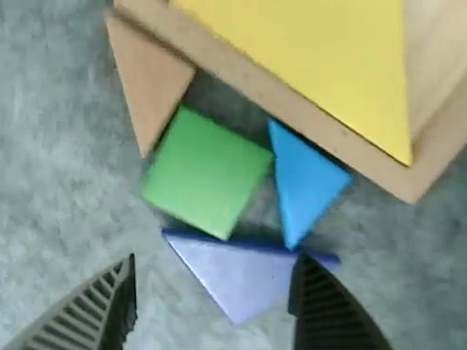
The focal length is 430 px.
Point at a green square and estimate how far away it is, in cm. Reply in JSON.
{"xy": [208, 173], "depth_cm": 14.4}
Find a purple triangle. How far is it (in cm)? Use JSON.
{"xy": [245, 273], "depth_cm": 15.9}
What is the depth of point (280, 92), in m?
0.136
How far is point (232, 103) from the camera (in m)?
0.150
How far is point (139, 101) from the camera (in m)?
0.135
